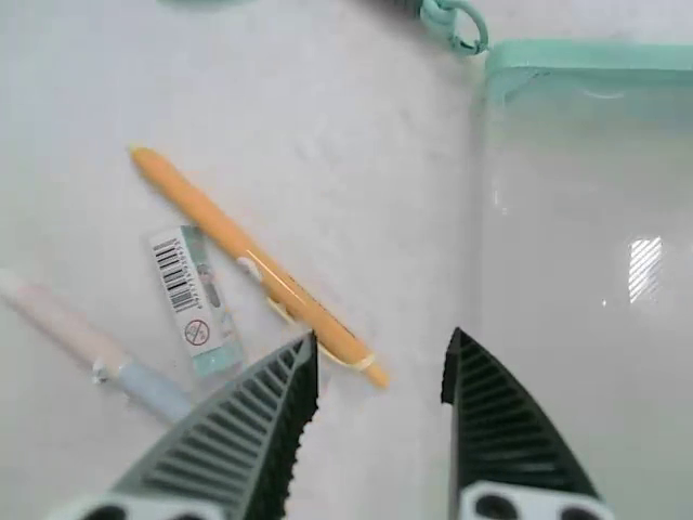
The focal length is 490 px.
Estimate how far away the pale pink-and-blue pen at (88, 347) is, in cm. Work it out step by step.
Actual size ≈ 1.8 cm
Edge pixels: (79, 362), (101, 330)
Size in pixels = sqrt((101 - 79)^2 + (362 - 330)^2) = 39 px
Depth = focal length * actual size / size in pixels = 490 * 1.8 / 39 = 22.6 cm
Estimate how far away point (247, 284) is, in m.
0.205
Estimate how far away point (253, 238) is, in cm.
20.3
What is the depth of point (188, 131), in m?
0.205
